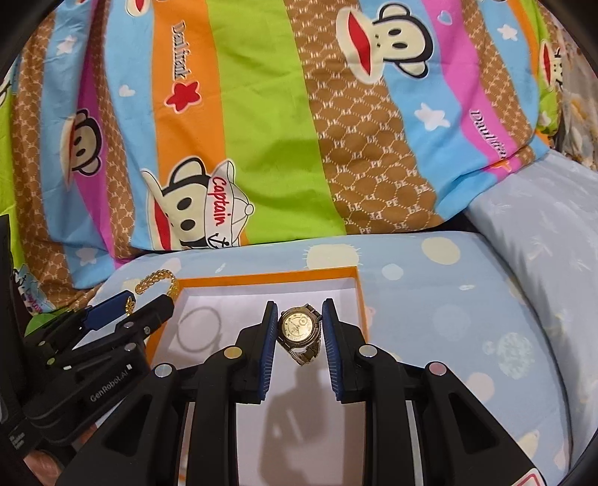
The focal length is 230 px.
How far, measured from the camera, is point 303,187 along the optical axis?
1.105 ft

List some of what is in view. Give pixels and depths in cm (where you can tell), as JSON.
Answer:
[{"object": "pale blue pillow", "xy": [542, 239]}, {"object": "bangle", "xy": [156, 278]}, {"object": "gold watch", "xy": [299, 327], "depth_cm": 11.3}]

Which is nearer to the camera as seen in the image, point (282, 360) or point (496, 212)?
point (282, 360)

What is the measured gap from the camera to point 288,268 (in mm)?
275

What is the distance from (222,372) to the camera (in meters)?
0.066

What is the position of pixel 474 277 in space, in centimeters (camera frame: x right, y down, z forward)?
(19.9, 2.9, 20.8)

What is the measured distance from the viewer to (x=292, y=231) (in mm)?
349

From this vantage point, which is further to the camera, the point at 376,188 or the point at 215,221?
the point at 215,221

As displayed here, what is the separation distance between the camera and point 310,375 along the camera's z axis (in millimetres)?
175

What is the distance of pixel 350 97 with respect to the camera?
0.313 m

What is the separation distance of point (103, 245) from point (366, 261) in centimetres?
60.4

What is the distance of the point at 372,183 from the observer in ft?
1.033

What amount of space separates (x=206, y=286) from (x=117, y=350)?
0.568 feet

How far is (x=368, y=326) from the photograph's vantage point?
20.1 centimetres

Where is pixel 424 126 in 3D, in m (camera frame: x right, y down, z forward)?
(0.205, -0.206, 0.302)

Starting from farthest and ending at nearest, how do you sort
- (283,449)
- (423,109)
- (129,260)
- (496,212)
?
1. (129,260)
2. (423,109)
3. (496,212)
4. (283,449)

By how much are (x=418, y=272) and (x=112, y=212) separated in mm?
613

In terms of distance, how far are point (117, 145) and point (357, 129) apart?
0.507m
